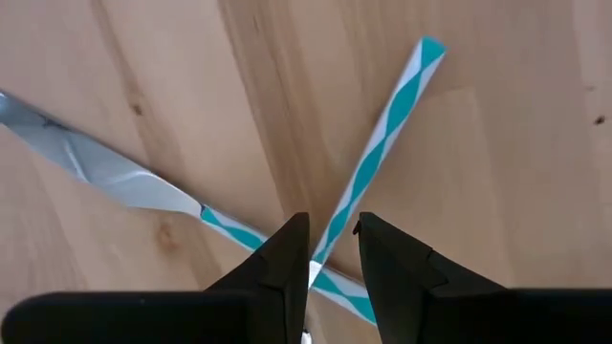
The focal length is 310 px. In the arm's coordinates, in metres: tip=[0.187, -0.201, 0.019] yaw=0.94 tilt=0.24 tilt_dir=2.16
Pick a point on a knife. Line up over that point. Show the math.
Knife: at (96, 171)
Spot straight below the gripper: (329, 217)
Offset right in the image ≈ -0.097 m
Offset up in the image ≈ 0.018 m
Image right, in the arm's axes = (cos(yaw), sin(yaw)) = (cos(0.94), sin(0.94)) = (0.590, 0.808)
Image up, in the arm's axes = (-sin(yaw), cos(yaw)) = (-0.808, 0.590)
Move = offset right × image right + offset up × image up = -0.097 × (0.590, 0.808) + 0.018 × (-0.808, 0.590) = (-0.072, -0.068) m
New position = tip + move = (0.187, -0.201) + (-0.072, -0.068) = (0.115, -0.269) m
Length of the move = √((-0.072)² + (-0.068)²) = 0.099 m
Lined up before moving (within 0.02 m)? 0.099 ≥ 0.02, so no
